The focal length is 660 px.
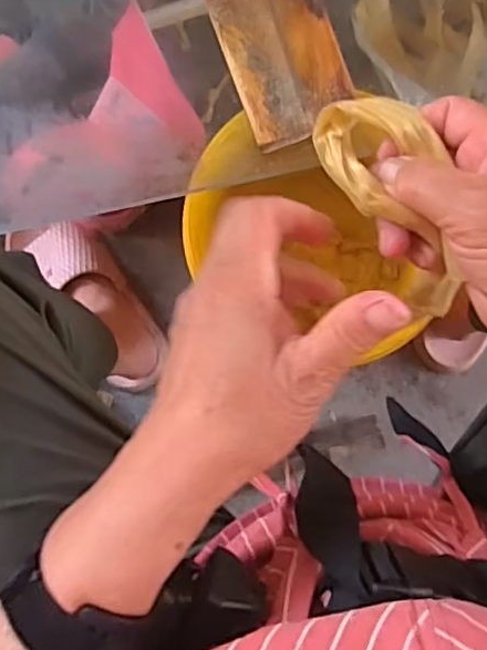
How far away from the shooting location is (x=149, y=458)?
27.4 centimetres

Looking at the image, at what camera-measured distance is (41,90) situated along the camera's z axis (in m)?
0.637

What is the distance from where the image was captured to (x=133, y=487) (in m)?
0.275

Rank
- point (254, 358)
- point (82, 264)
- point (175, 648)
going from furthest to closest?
point (82, 264) > point (175, 648) > point (254, 358)

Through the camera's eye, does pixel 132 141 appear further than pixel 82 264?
No

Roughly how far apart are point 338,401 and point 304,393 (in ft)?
1.918

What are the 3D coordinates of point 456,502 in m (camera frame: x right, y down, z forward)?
(0.125, 0.100, 0.393)

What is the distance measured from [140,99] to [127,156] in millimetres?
62

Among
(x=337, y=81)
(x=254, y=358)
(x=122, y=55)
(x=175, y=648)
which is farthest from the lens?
(x=122, y=55)

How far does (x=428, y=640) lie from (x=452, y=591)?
0.045m

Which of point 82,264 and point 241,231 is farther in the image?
point 82,264

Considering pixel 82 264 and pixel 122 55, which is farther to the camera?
pixel 82 264

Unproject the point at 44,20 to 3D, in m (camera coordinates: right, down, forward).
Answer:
(-0.178, -0.275, 0.576)

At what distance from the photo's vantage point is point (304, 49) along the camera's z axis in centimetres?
35.0

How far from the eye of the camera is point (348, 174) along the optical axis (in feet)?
0.927

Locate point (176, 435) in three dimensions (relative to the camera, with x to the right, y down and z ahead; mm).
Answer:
(-25, 41, 269)

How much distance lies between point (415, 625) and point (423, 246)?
153 millimetres

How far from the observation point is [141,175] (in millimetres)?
622

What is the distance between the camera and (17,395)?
402 mm

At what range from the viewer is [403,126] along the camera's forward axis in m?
0.273

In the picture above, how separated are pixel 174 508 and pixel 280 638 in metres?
0.069

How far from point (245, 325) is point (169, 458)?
58 mm

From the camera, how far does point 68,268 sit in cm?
76.6
